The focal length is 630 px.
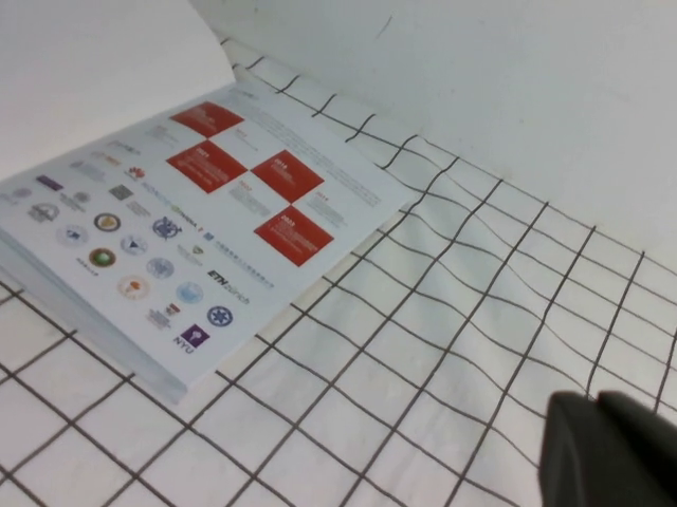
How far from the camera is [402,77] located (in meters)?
0.599

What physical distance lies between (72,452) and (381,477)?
0.170 metres

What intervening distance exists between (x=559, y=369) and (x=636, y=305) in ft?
0.391

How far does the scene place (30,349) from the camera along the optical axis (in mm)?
368

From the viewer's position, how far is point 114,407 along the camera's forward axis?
35.8cm

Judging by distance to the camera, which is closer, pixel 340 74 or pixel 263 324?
pixel 263 324

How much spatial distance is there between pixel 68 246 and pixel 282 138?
0.210 m

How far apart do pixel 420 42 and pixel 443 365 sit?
29.9 cm

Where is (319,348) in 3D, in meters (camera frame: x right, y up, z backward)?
(-0.007, -0.057, -0.419)

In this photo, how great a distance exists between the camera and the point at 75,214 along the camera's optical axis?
17.10 inches

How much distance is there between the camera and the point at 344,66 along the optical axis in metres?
0.621

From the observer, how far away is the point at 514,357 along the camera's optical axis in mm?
458

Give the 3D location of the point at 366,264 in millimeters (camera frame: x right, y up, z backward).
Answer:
(28, -2, -481)

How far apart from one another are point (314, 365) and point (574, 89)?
1.051 ft

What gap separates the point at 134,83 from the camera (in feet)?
1.722

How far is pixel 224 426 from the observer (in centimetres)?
36.7

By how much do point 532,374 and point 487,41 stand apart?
0.281 metres

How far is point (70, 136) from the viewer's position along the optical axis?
1.573ft

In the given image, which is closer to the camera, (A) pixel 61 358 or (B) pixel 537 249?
(A) pixel 61 358

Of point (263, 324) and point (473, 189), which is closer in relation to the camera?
point (263, 324)

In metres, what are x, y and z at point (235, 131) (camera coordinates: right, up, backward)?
(-0.080, 0.111, -0.538)
